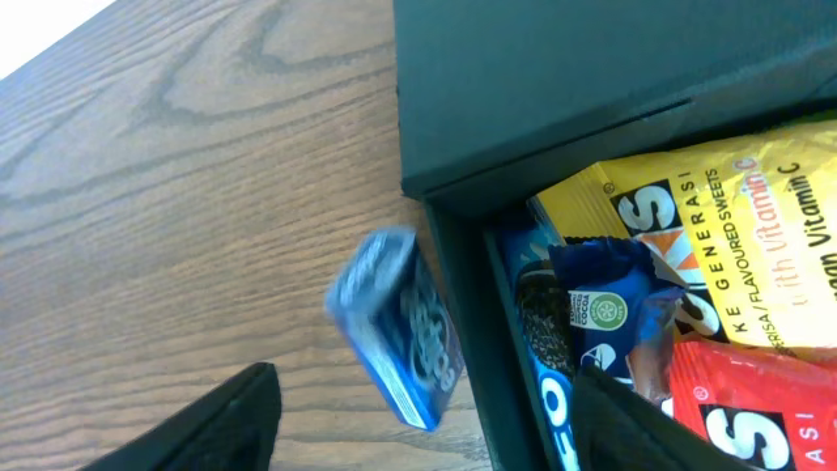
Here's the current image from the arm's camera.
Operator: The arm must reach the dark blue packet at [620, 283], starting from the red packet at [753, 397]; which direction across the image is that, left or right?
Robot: left
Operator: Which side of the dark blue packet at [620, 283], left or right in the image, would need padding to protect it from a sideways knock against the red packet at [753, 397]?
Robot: right
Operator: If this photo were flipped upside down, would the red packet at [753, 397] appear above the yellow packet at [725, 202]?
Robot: yes
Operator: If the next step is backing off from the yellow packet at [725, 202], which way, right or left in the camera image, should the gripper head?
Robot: left
